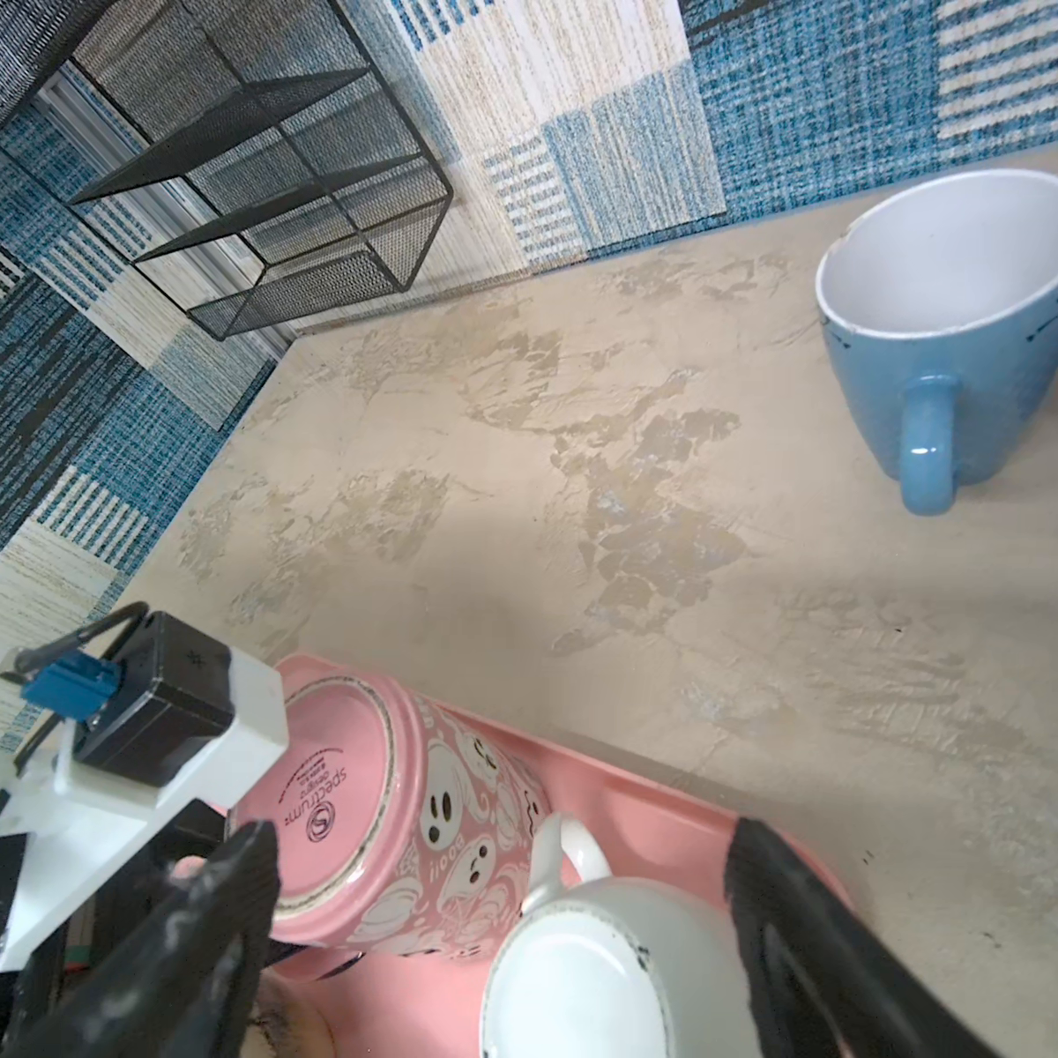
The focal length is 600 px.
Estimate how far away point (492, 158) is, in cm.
53.6
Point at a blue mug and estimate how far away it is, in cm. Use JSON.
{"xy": [950, 284], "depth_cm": 25.1}
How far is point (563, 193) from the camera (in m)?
0.535
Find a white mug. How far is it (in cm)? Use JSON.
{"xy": [615, 972], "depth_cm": 14.8}
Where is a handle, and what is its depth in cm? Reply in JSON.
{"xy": [933, 391], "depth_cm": 20.7}
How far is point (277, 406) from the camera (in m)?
0.730
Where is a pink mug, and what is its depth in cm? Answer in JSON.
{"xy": [404, 809], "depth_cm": 19.3}
